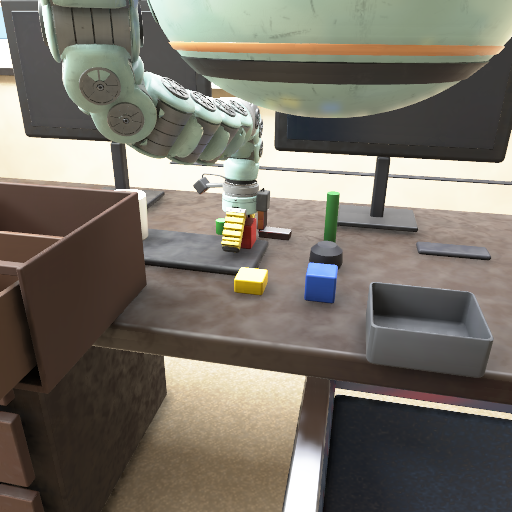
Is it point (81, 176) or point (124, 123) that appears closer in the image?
point (124, 123)

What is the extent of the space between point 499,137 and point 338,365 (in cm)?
64.7

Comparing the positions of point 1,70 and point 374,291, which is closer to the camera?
point 374,291

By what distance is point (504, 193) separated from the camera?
246.4cm

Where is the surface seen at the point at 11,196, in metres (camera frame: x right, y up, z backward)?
(-0.416, 0.101, -0.800)

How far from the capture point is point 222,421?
5.180ft

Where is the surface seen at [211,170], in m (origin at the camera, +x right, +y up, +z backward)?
(-0.260, 0.499, -2.746)

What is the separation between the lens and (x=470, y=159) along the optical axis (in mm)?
1010

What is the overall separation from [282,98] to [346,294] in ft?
1.579

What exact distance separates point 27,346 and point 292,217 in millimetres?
733

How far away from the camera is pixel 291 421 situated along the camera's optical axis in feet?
5.192

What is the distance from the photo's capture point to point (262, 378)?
1783 millimetres

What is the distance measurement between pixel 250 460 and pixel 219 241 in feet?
2.645

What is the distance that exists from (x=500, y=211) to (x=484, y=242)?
1701mm

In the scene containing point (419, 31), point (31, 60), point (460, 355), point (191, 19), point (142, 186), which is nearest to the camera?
point (419, 31)

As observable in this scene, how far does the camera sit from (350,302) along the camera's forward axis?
0.779 meters

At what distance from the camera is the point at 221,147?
64.4 centimetres

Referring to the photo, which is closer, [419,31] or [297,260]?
[419,31]

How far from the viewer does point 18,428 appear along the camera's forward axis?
0.939 meters

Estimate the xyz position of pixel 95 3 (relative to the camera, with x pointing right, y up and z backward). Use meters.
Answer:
(-0.155, 0.244, -0.454)

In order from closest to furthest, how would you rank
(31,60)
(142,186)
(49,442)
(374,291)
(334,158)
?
(374,291) → (49,442) → (31,60) → (334,158) → (142,186)

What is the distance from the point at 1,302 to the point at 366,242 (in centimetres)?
73.0

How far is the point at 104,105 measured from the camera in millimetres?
520
